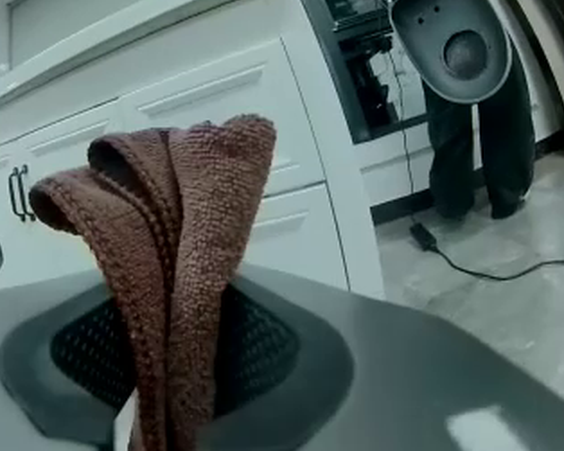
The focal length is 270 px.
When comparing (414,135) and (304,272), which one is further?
(414,135)

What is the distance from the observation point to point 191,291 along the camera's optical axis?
0.088 meters

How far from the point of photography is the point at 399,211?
4.585 feet

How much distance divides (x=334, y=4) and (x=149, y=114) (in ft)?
5.213

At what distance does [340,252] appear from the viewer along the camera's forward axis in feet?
1.436

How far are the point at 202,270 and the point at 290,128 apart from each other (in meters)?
0.338

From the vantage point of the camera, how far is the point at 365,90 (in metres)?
1.476

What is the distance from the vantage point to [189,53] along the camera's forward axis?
0.351 meters

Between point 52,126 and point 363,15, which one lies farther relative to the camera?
point 363,15

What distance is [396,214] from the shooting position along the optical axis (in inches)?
55.26

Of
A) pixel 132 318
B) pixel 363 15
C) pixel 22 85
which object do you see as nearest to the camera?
pixel 132 318

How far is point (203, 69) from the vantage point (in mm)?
352

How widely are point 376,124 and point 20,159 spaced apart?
1646 mm

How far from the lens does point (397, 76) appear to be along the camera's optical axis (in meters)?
1.455

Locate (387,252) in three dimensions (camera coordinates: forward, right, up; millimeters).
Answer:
(1166, 418, -118)

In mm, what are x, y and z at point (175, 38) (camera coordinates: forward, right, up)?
(343, -161, 299)

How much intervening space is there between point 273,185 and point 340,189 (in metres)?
0.096
